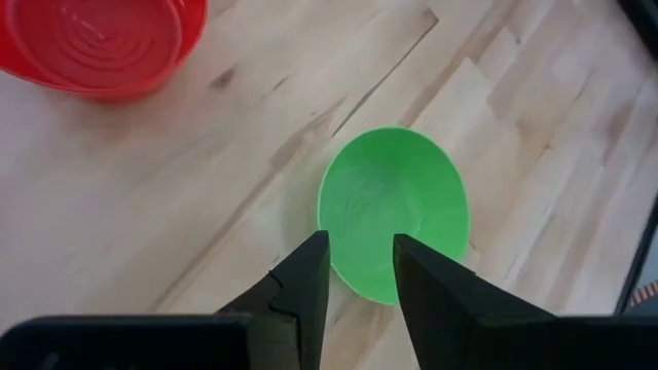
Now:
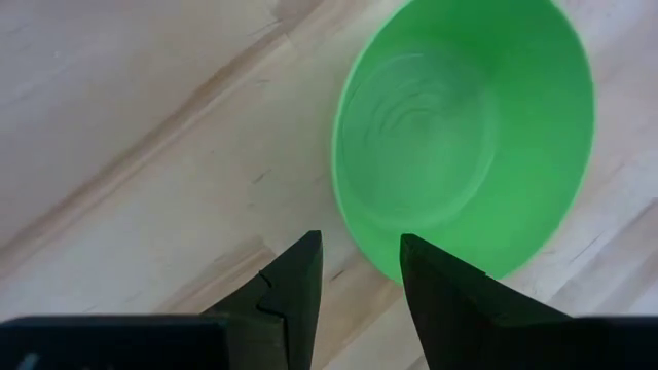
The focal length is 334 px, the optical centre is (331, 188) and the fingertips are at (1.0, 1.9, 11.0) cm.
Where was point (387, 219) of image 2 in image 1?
[365, 269]
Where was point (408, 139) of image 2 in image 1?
[365, 219]
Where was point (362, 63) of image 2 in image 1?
[327, 175]
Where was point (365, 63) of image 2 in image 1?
[329, 175]
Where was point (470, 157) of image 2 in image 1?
[406, 224]
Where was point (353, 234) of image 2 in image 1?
[341, 280]
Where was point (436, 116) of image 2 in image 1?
[378, 203]
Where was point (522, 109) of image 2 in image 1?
[424, 190]
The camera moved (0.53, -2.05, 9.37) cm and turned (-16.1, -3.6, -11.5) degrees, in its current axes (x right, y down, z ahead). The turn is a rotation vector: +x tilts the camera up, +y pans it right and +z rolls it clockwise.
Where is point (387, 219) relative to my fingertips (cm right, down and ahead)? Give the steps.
In image 1: (365, 269)
Lens distortion: small
With the camera's turn undone = (365, 269) rotated by (16.1, 3.6, 11.5) degrees = (378, 182)
Parallax in y = 182 - 219 = -37 px
Pixels from centre = 182 - 188 = -6 px
Depth = (focal length × move down - pixels from centre × move ahead) / parallax = (334 × (-2.05) - (-6) × 9.37) / (-37) = (-684.7 - (-56.22)) / (-37) = -628.48 / (-37) = 17.0 cm
Right of the camera = (x - centre x) × depth / focal length = (387 - 331) × 17.0 / 334 = 2.9 cm
Down from the camera = (y - centre y) × depth / focal length = (219 - 188) × 17.0 / 334 = 1.6 cm
From the fingertips = (right, down, depth) - fingertips = (2.9, 1.6, 17.0) - (1.0, 1.9, 11.0) = (1.9, -0.3, 6.0) cm
Between the fingers? no
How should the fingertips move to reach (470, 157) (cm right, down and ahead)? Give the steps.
In image 1: (406, 224)
Lens distortion: small
With the camera's turn undone = (406, 224) rotated by (16.1, 3.6, 11.5) degrees = (429, 147)
Parallax in x = 429 - 470 = -41 px
Pixels from centre = 429 - 331 = 98 px
Depth = (focal length × move right - pixels from centre × move ahead) / parallax = (334 × 0.53 - 98 × 9.37) / (-41) = (177.02 - 918.26) / (-41) = -741.24 / (-41) = 18.1 cm
Right of the camera = (x - centre x) × depth / focal length = (470 - 331) × 18.1 / 334 = 7.5 cm
Down from the camera = (y - centre y) × depth / focal length = (157 - 188) × 18.1 / 334 = -1.7 cm
From the fingertips = (right, down, depth) - fingertips = (7.5, -1.7, 18.1) - (1.0, 1.9, 11.0) = (6.5, -3.6, 7.1) cm
Between the fingers? no
